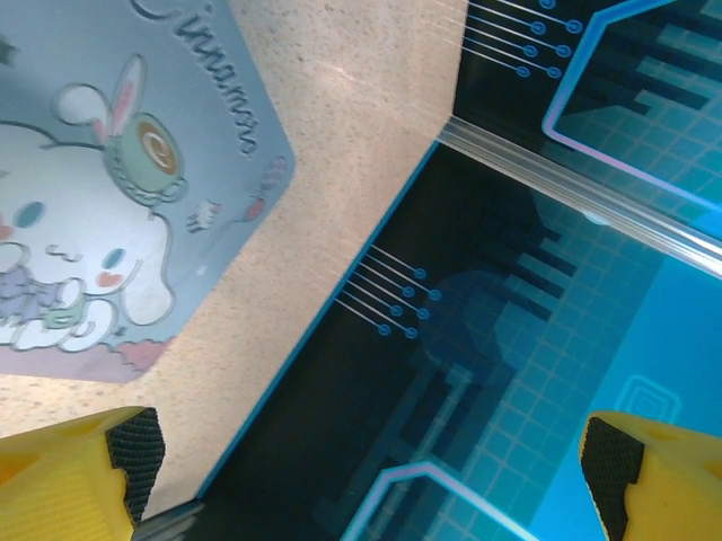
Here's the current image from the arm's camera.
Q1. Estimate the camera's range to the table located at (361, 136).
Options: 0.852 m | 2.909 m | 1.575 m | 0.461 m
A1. 0.461 m

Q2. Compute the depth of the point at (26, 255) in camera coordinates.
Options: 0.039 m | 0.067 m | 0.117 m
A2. 0.117 m

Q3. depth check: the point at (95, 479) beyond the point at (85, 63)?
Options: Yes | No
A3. No

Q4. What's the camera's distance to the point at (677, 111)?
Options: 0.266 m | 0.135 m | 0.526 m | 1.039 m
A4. 0.526 m

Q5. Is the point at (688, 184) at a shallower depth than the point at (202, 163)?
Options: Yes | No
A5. No

